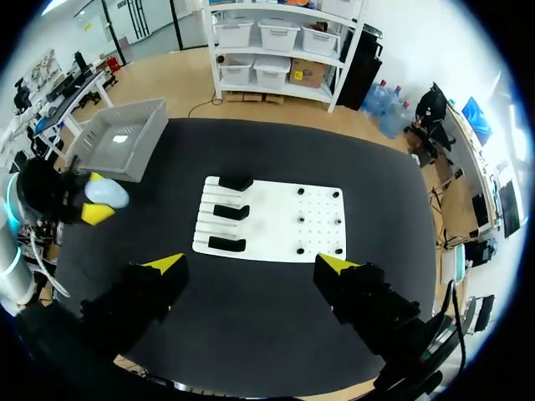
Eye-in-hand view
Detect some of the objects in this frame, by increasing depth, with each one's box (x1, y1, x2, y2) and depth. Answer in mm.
1. black plastic part: [208, 236, 247, 252]; 289 mm
2. black plastic part: [213, 205, 250, 221]; 313 mm
3. white pegboard: [192, 176, 347, 263]; 331 mm
4. black plastic part: [218, 176, 253, 192]; 335 mm
5. white metal shelf: [215, 38, 345, 68]; 1042 mm
6. white storage bin: [253, 56, 291, 89]; 1249 mm
7. white storage bin: [220, 55, 254, 85]; 1284 mm
8. cardboard box: [289, 58, 328, 88]; 1338 mm
9. white metal shelf: [220, 74, 333, 104]; 1460 mm
10. cardboard box: [265, 94, 284, 104]; 1546 mm

